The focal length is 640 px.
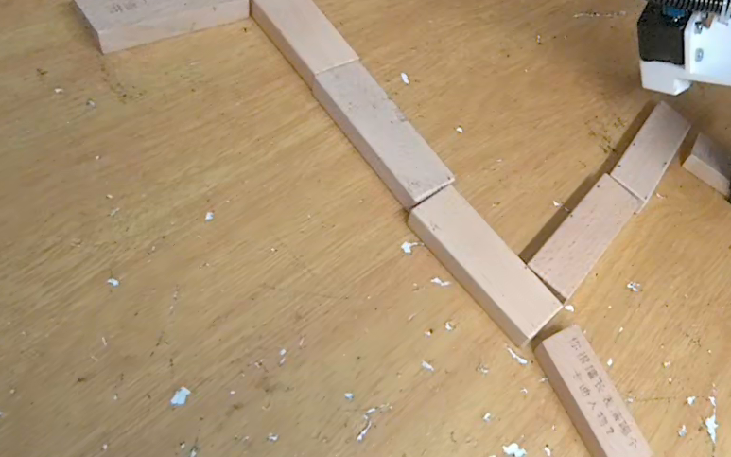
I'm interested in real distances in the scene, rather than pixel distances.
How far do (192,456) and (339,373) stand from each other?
0.063m

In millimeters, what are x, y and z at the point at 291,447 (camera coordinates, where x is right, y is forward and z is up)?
(-27, 296, -88)

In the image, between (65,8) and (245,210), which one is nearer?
(245,210)

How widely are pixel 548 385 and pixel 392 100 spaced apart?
0.605 feet

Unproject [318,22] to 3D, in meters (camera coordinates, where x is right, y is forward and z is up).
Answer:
(-0.021, 0.403, 0.112)

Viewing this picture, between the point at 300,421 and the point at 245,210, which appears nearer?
the point at 300,421

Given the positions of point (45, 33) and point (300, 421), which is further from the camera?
point (45, 33)

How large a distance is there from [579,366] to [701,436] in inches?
3.29

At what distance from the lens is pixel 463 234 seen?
13.57 inches

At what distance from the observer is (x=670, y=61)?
0.345 m

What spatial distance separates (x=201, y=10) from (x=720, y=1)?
284mm

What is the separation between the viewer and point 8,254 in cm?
32.8

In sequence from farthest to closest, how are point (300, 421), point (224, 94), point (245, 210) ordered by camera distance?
point (224, 94) → point (245, 210) → point (300, 421)

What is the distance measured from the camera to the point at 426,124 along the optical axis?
15.59 inches

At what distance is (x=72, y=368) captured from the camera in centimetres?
30.5

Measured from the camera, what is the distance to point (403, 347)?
32.4 cm

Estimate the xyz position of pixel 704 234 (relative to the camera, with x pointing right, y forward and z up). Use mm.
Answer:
(225, 385, -4)

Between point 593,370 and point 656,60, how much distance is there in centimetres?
17.8

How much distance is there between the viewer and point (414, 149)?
1.205 feet

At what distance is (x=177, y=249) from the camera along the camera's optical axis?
33.7 cm

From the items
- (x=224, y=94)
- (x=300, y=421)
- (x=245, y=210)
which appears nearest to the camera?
(x=300, y=421)

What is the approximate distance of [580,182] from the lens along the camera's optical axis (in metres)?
0.392

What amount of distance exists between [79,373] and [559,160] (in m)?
0.265
